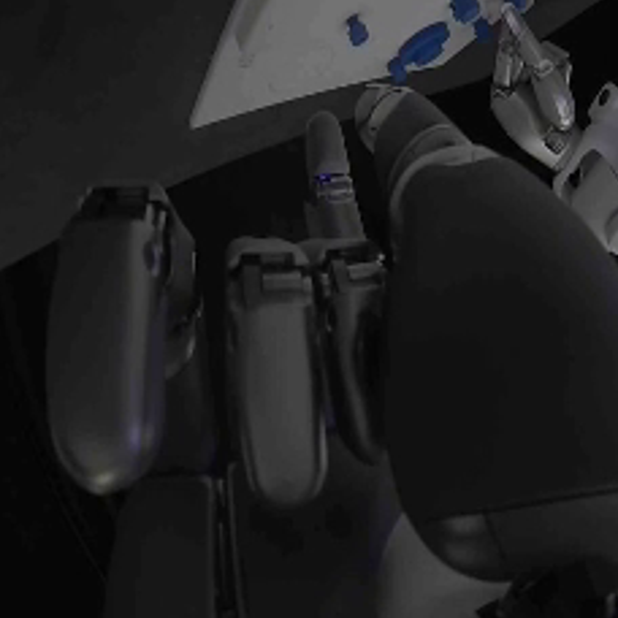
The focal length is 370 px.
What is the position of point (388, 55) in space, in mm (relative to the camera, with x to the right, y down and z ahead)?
(79, -218, 344)

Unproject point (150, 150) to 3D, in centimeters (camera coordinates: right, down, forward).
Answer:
(-15.0, -10.6, 31.1)

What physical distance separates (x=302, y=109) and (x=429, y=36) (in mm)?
163

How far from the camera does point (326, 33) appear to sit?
0.726 feet

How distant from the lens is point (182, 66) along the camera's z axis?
222 mm

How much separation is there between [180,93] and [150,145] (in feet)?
0.221

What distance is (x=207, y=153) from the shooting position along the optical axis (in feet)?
1.273

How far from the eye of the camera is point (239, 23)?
190 mm

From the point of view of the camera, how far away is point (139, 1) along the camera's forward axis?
0.500 ft

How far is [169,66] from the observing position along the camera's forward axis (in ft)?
0.705

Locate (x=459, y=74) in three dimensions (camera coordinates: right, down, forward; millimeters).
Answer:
(280, -360, 591)

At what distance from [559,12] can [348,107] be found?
428 millimetres

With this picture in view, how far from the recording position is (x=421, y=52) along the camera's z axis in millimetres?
332

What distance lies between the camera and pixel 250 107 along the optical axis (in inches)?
12.61

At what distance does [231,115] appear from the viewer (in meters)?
0.319

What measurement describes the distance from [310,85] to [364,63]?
0.208ft
